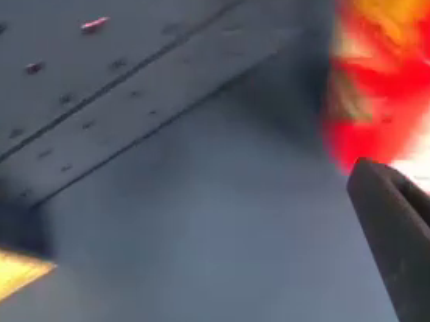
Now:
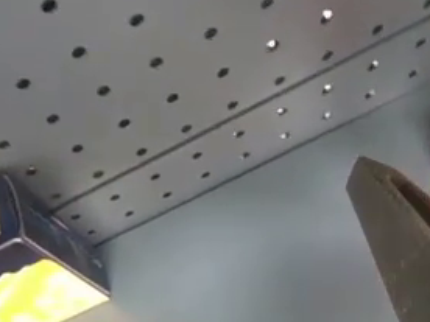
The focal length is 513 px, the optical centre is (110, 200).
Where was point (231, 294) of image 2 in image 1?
[189, 253]
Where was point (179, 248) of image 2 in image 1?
[127, 203]
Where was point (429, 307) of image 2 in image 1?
on the gripper
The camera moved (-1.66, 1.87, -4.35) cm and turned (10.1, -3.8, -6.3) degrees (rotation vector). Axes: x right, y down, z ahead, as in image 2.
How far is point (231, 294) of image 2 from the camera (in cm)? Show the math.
Match in image 1: (189, 253)
Lens distortion: small
With the camera's turn undone = (189, 253) rotated by (-10.1, 3.8, 6.3) degrees = (216, 359)
Disparity in y = 359 - 294 = 65 px
Pixels from centre = 359 - 200 = 159 px
Depth = (focal length · move down - pixels from centre · move ahead) / disparity = (513 · 1.87 - 159 · (-4.35)) / 65 = (959.31 - (-691.65)) / 65 = 1650.96 / 65 = 25.4 cm
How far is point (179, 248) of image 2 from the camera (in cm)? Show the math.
Match in image 1: (127, 203)
Lens distortion: small
With the camera's turn undone = (127, 203) rotated by (-10.1, 3.8, 6.3) degrees = (156, 298)
Disparity in y = 298 - 248 = 50 px
Pixels from centre = 298 - 200 = 98 px
Depth = (focal length · move down - pixels from centre · move ahead) / disparity = (513 · 1.87 - 98 · (-4.35)) / 50 = (959.31 - (-426.3)) / 50 = 1385.61 / 50 = 27.7 cm
